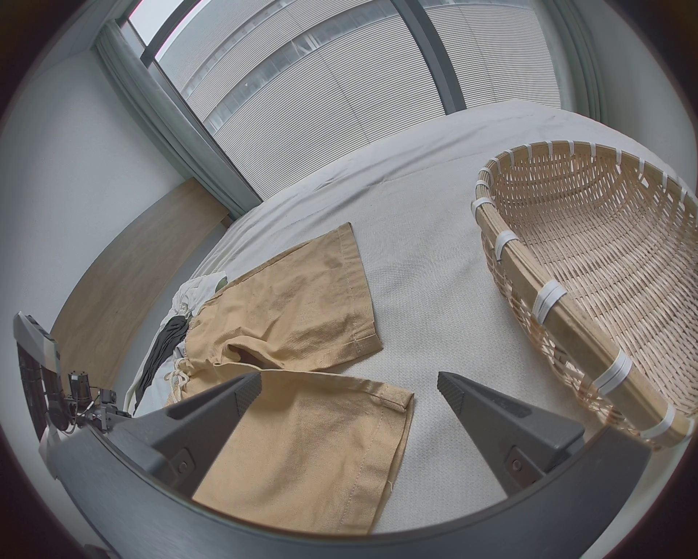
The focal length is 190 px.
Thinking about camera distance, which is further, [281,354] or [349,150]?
[349,150]

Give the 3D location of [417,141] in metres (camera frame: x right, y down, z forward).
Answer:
(0.220, -0.442, 0.494)

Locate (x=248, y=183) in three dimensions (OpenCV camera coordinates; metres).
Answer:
(-0.726, -0.698, 1.169)

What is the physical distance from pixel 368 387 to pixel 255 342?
0.137 m

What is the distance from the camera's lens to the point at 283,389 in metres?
0.157

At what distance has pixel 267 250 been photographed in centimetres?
45.4

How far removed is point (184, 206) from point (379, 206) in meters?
1.311

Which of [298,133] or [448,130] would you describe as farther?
[298,133]

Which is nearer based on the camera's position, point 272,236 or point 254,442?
point 254,442

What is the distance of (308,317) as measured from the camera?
0.206 m

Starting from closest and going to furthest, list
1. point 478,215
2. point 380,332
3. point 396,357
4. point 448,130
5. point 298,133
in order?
point 478,215 → point 396,357 → point 380,332 → point 448,130 → point 298,133

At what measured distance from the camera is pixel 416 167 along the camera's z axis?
14.10 inches

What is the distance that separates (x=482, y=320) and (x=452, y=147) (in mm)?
441

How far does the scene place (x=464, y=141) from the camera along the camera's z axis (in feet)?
1.148

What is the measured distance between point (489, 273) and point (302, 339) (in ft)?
0.627

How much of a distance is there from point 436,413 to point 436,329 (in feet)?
0.206

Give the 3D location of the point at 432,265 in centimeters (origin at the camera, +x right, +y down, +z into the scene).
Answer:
(8.7, -1.5, 18.4)

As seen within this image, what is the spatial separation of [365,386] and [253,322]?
0.215 m

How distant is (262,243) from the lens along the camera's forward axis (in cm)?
51.5

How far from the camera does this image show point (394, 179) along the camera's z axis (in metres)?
0.362

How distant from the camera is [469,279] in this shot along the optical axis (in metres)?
0.152

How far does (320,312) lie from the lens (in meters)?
0.206

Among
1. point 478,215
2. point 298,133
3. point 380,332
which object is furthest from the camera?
point 298,133
